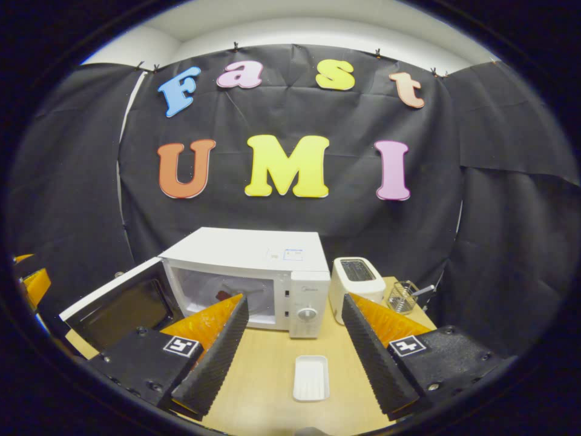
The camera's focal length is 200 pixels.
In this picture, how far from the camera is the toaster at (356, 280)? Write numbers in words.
fifty-one centimetres
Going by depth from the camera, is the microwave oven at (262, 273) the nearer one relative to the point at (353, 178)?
yes
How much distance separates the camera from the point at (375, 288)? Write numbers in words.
forty-six centimetres
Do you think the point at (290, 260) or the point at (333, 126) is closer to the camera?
the point at (290, 260)
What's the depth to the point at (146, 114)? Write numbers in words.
sixty-seven centimetres
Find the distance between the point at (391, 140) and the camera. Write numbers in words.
seventy-four centimetres
